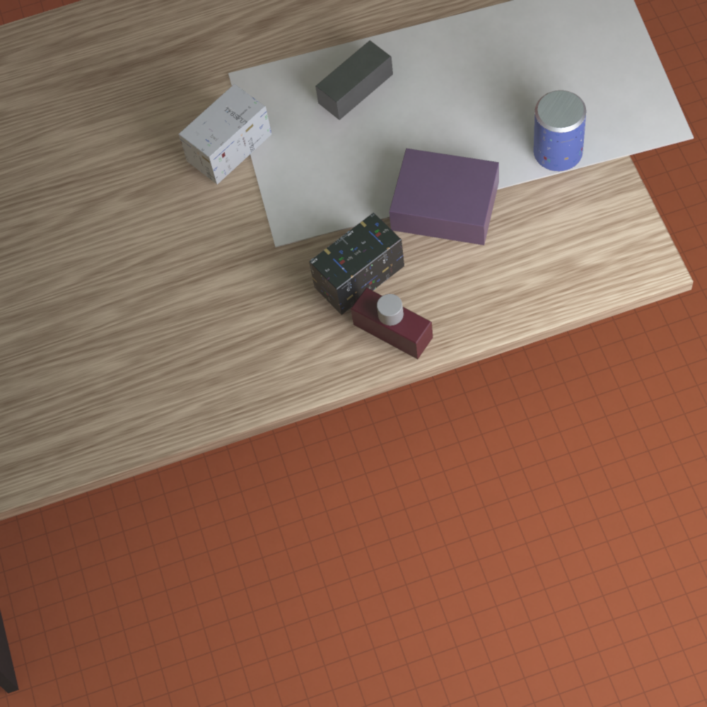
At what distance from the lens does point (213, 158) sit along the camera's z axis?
2.341 m

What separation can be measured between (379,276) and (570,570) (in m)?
0.794

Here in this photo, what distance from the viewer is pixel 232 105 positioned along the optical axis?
237.2 cm

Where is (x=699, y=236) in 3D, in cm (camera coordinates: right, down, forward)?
(67.6, -22.8, 307.6)

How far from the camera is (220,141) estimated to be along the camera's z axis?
92.26 inches

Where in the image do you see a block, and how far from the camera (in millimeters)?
[397,334], 2204 millimeters

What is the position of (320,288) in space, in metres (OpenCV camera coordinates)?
(-0.048, -0.095, 2.277)

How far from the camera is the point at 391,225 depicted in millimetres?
2321

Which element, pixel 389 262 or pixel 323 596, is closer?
pixel 389 262

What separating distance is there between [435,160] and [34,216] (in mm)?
618

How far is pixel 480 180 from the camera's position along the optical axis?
229.8cm

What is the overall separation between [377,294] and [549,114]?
14.33 inches

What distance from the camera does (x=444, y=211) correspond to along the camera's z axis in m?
2.279

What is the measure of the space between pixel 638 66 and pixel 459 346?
55.6 cm

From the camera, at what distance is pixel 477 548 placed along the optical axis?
2822 mm

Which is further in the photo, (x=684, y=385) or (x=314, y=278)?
(x=684, y=385)

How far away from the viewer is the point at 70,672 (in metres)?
2.779

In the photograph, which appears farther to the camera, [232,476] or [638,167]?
[638,167]
